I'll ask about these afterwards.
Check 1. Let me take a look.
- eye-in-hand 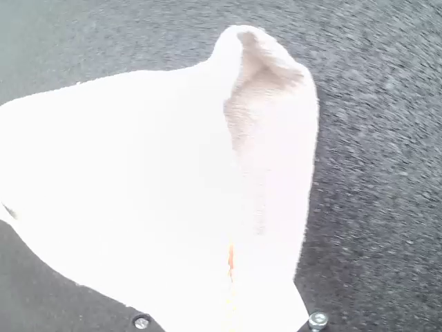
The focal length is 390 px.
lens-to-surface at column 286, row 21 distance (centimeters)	17.5
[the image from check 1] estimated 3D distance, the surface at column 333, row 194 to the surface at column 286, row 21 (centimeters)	8.8
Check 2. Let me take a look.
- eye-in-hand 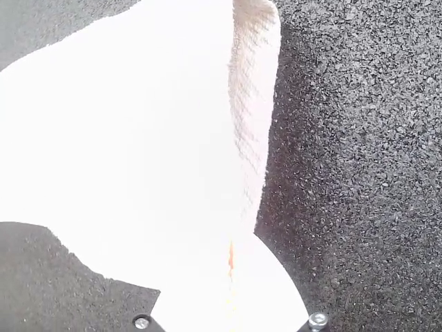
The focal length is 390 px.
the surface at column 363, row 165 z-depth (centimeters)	12.6
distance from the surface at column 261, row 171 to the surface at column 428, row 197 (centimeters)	6.6
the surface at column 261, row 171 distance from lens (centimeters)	14.6
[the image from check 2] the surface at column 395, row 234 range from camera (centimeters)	11.8
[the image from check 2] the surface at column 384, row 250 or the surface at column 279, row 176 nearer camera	surface at column 384, row 250
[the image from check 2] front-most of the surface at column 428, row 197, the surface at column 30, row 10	surface at column 428, row 197
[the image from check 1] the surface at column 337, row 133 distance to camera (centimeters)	15.5
